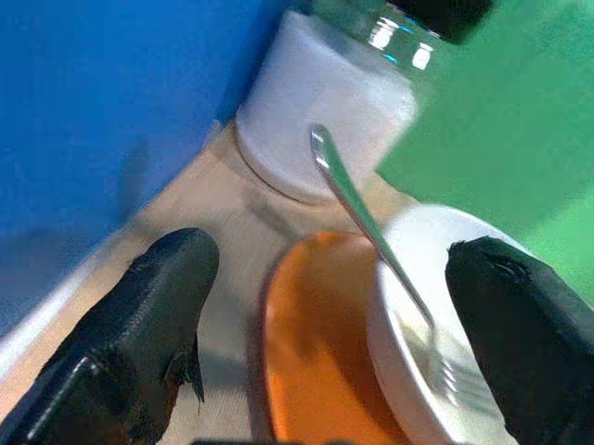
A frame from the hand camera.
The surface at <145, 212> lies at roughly 0.214 m from the camera.
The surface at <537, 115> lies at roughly 0.295 m from the camera.
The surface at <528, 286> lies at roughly 0.071 m from the camera.
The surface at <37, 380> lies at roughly 0.057 m from the camera.
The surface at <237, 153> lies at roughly 0.279 m from the camera.
